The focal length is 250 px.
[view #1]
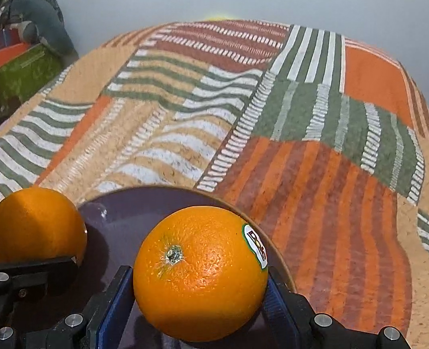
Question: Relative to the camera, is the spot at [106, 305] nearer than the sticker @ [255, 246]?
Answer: yes

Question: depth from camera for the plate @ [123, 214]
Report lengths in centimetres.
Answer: 16.4

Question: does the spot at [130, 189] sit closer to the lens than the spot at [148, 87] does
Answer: yes

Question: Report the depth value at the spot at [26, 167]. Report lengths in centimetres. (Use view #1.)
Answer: 24.6

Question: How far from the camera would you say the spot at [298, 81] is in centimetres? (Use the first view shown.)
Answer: 29.4

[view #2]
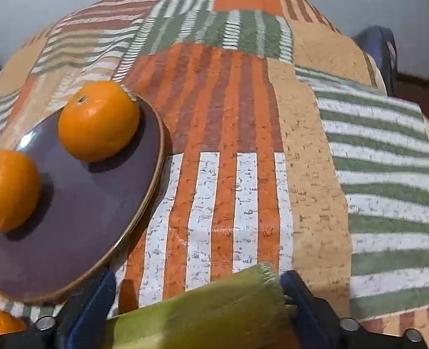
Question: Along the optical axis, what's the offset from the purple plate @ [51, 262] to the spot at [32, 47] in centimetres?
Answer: 21.2

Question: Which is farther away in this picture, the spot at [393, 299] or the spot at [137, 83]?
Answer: spot at [137, 83]

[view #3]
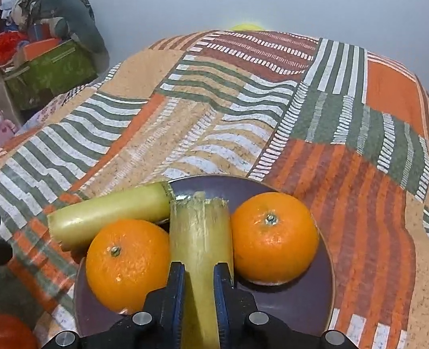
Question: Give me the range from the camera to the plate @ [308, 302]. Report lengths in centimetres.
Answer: 13.9

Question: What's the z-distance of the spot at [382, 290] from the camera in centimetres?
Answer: 14.3

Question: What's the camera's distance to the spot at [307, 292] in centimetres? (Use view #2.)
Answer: 8.5

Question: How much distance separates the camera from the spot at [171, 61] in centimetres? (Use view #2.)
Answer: 25.3

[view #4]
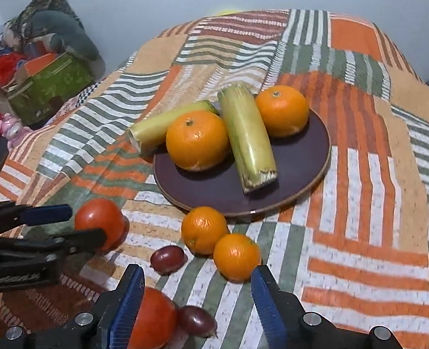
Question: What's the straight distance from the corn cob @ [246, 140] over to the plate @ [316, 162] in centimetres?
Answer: 6.9

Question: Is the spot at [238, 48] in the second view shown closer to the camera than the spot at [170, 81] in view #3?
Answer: yes

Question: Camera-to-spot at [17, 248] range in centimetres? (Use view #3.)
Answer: 19.2

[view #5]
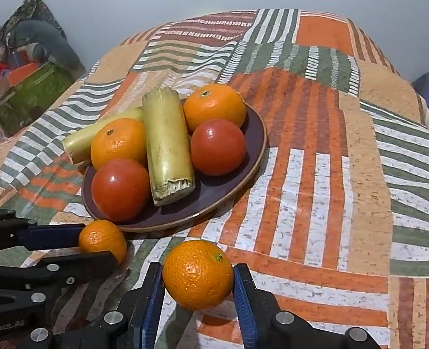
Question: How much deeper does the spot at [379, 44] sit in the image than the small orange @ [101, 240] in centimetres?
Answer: 80.0

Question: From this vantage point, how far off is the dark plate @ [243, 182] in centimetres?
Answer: 18.3

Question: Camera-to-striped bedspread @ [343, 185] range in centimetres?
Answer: 17.8

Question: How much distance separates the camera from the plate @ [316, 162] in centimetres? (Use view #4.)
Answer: 22.0

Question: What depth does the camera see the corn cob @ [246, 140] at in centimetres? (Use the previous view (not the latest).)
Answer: 21.6

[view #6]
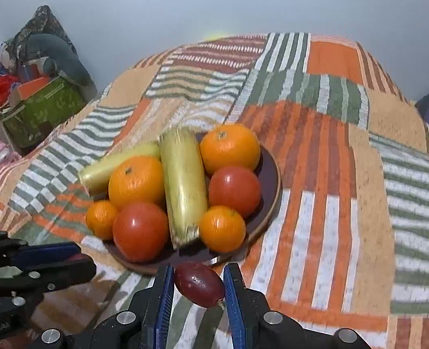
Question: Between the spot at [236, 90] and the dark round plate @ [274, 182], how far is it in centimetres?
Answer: 24.0

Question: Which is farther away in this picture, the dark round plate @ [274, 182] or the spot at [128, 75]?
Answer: spot at [128, 75]

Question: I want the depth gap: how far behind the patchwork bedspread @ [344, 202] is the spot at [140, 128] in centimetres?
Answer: 17.7

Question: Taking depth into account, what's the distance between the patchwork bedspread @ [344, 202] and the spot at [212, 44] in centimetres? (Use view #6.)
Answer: 49.2

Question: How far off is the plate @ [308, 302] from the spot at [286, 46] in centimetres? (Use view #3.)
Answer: 43.3

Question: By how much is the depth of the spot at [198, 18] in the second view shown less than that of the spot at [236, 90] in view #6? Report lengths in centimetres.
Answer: 9.5

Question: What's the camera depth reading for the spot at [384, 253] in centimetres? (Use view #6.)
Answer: 15.4

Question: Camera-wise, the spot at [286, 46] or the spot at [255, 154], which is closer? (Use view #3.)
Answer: spot at [255, 154]

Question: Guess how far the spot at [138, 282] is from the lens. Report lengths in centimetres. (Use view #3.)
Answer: 12.8

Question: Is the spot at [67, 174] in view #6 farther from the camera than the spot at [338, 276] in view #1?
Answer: yes

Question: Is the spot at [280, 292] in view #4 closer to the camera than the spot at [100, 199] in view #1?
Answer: yes

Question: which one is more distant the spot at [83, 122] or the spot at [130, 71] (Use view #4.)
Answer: spot at [130, 71]

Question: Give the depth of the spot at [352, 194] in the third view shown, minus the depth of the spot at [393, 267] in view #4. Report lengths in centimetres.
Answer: 8.3

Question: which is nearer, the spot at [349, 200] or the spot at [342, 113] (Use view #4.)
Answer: spot at [349, 200]

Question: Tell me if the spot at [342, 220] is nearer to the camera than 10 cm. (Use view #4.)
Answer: no

